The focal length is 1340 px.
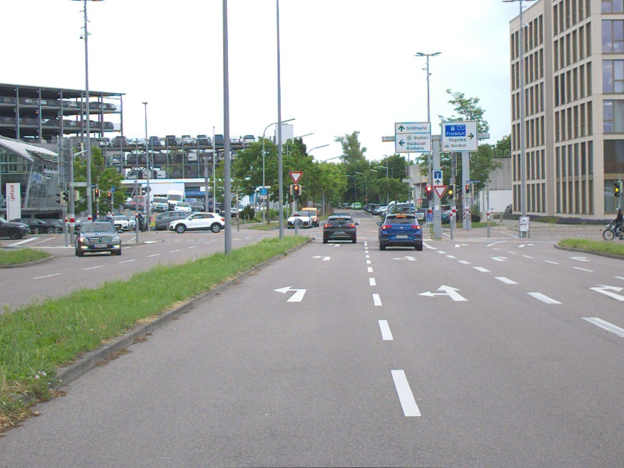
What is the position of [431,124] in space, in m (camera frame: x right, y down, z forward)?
(6.84, -6.27, 76.79)

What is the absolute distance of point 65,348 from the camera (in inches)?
532

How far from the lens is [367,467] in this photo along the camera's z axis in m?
8.07

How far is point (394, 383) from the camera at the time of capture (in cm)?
1204

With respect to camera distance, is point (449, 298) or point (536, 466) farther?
point (449, 298)

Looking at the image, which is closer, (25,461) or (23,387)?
(25,461)

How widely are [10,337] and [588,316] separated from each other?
900 centimetres

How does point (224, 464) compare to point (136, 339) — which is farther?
point (136, 339)

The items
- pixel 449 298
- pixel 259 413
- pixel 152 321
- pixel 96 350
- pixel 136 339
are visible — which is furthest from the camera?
pixel 449 298

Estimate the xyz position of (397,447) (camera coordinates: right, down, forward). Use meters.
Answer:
(0.56, 1.40, 8.78)

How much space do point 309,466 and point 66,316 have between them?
333 inches

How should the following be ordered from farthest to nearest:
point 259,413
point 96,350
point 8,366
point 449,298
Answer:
point 449,298
point 96,350
point 8,366
point 259,413

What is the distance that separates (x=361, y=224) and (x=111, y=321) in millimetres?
52499

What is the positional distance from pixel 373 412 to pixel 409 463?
2.02m

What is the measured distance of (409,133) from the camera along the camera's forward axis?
76.8 metres

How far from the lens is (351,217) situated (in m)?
68.2

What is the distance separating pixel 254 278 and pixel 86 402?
19.6m

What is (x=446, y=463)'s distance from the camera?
26.8 ft

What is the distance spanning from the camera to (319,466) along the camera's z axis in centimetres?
814

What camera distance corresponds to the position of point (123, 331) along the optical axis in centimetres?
1542

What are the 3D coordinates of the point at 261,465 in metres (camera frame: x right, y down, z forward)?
(-0.31, 1.41, 8.19)

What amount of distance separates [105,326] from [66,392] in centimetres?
407

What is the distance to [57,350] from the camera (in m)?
13.2
